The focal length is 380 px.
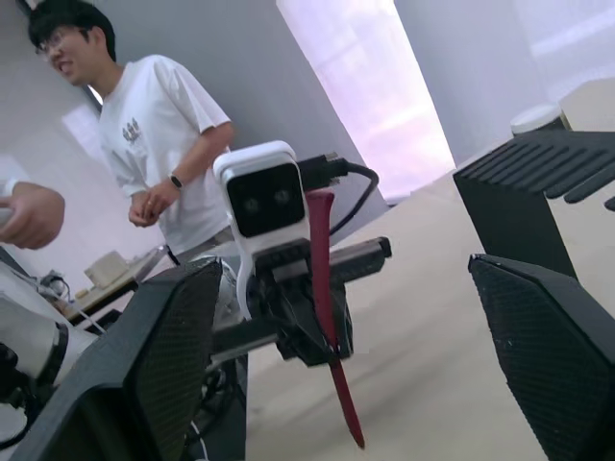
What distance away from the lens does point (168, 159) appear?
1.306 m

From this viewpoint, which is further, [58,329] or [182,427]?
[58,329]

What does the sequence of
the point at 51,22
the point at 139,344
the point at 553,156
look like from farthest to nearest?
the point at 51,22 → the point at 553,156 → the point at 139,344

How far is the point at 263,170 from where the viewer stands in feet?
0.691

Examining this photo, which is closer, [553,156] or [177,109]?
[553,156]

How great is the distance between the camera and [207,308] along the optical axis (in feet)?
0.297

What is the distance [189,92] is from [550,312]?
135.8 cm

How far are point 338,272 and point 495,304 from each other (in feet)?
0.429

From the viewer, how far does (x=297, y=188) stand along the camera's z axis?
0.220 metres

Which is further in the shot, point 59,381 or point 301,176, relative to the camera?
point 59,381

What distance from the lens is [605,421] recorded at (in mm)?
60

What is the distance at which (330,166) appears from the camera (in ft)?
0.801

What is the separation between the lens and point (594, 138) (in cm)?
17.0

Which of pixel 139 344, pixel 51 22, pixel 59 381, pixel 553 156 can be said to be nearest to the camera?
pixel 139 344

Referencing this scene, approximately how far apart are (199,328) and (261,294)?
13.3 cm

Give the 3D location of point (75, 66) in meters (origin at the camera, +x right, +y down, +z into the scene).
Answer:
(-0.744, -0.519, 1.189)

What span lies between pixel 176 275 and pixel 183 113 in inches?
52.54

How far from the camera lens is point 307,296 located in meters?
0.207

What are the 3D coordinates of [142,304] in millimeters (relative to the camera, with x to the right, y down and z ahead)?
(-31, 15, 71)

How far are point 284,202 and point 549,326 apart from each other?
0.541 feet

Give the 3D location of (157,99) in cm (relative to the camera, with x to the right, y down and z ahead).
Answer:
(-50.6, -43.5, 125.9)

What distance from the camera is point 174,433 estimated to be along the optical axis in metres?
0.072
